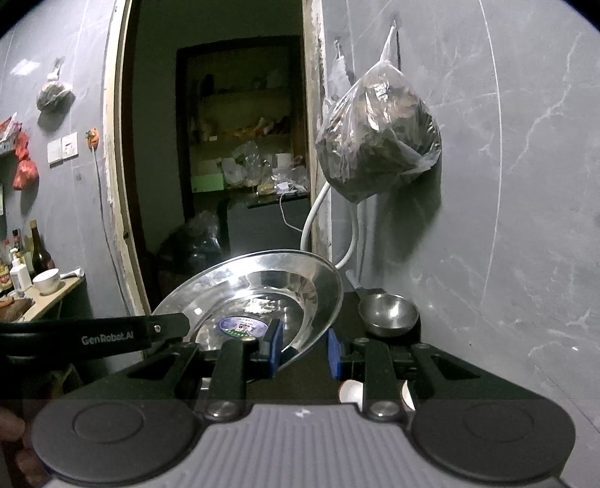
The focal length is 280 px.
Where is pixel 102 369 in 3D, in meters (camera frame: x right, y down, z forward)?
(-0.987, 0.537, 1.009)

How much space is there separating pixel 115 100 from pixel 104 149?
19.0cm

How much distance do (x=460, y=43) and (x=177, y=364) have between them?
1.611 feet

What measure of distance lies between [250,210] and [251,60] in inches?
56.15

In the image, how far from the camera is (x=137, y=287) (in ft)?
3.117

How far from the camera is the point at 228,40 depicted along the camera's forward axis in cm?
158.7

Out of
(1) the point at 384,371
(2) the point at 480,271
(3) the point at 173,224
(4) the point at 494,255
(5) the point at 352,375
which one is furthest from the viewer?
(3) the point at 173,224

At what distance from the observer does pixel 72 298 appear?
34.66 inches

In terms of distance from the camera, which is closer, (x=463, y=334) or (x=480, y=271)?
(x=480, y=271)

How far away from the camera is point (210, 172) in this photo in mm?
2020

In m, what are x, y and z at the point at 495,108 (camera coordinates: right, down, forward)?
(0.245, -0.195, 0.257)

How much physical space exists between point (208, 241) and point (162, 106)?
113.8cm

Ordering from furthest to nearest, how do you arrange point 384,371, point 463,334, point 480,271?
1. point 463,334
2. point 480,271
3. point 384,371

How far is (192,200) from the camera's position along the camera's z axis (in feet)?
6.703

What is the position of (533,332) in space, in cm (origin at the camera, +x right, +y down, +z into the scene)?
(26.6, 8.4, 23.5)

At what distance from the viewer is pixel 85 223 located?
2.653ft

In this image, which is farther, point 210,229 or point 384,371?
point 210,229

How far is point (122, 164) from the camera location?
2.708 ft

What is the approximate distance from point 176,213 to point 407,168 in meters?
1.985

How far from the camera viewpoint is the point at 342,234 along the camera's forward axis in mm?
939

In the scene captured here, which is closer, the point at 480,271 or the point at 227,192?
the point at 480,271

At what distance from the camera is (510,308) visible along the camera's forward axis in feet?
0.919

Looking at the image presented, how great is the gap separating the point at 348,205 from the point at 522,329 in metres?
0.707
